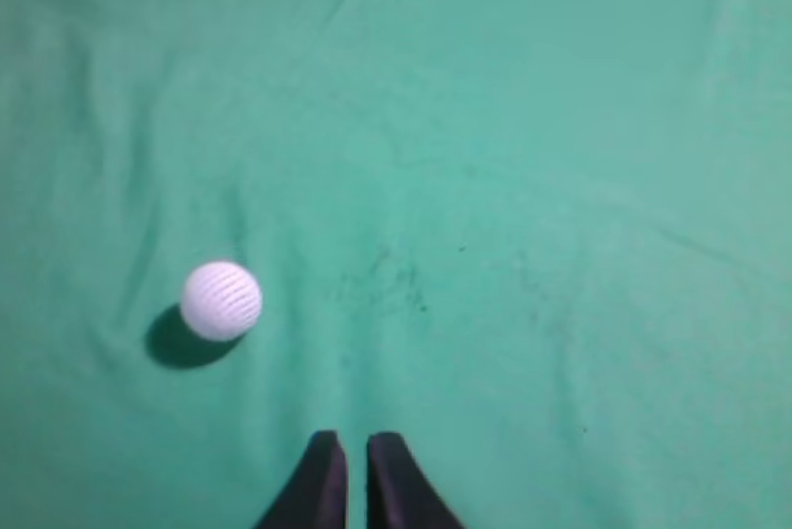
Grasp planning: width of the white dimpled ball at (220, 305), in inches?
1.5 in
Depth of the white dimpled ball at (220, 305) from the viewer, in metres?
0.320 m
